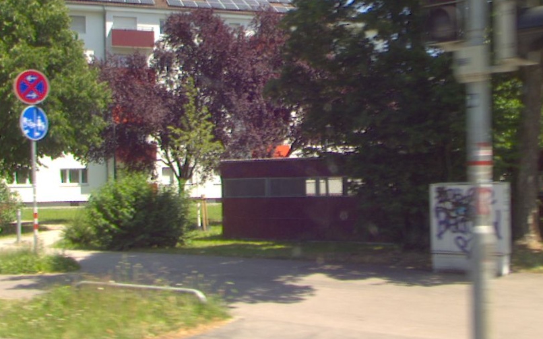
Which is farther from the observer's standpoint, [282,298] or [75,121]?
[75,121]

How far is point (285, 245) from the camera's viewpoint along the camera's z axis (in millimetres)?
17568

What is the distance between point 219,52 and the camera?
2802 cm

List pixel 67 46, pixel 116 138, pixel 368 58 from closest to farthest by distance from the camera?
pixel 368 58
pixel 67 46
pixel 116 138

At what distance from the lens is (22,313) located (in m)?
7.41

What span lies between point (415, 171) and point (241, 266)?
3628mm

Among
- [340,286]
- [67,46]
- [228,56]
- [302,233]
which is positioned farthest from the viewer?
[228,56]

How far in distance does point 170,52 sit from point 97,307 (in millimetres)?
26074

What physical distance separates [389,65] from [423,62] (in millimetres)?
841

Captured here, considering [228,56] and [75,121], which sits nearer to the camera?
[75,121]

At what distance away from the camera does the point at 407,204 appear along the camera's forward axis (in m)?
12.4

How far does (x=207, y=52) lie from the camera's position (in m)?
28.5

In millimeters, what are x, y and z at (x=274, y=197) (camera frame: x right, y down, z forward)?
(94, 762, 18677)

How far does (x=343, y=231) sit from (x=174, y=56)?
17.2 metres

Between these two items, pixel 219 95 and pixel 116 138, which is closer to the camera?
pixel 219 95

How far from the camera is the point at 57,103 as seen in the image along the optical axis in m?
24.9

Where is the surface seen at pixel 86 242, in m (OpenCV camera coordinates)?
(-4.73, 1.81, 16.91)

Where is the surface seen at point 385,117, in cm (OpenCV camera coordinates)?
(204, -89, 1180)

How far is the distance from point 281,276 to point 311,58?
443 cm

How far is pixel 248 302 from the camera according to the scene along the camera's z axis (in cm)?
826

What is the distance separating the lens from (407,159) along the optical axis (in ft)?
42.6

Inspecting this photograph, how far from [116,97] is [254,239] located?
15.5 metres

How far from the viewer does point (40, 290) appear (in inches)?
374
